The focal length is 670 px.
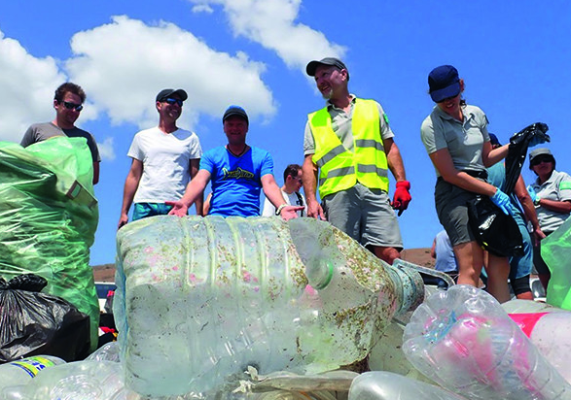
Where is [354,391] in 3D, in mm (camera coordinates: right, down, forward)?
(135, 376, 1306)

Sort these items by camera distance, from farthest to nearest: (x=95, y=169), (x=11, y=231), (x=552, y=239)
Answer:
(x=95, y=169), (x=11, y=231), (x=552, y=239)

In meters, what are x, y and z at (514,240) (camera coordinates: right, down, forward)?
(1.12, 0.20, 3.27)

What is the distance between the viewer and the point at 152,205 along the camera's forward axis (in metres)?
4.16

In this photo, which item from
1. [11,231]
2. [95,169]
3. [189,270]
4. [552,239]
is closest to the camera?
[189,270]

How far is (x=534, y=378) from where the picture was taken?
1386 mm

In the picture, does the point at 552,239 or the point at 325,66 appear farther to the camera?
the point at 325,66

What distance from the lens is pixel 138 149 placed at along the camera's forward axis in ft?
14.2

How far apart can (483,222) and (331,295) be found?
5.99 feet

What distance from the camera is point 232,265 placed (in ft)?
5.46

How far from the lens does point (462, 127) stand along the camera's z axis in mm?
3432

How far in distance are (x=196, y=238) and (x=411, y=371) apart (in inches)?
25.0

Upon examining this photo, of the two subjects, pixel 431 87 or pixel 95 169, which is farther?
pixel 95 169

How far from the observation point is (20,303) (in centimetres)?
283

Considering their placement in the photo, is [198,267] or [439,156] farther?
[439,156]

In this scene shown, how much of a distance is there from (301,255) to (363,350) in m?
0.29

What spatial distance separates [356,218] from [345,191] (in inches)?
6.2

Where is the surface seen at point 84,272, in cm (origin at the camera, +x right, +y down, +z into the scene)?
(-105, 38, 348)

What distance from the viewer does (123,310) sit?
172 centimetres

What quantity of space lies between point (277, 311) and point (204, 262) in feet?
0.72

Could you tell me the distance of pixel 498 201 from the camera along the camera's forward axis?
331 centimetres

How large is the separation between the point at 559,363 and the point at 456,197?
1.88m

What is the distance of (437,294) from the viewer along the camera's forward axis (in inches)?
62.0
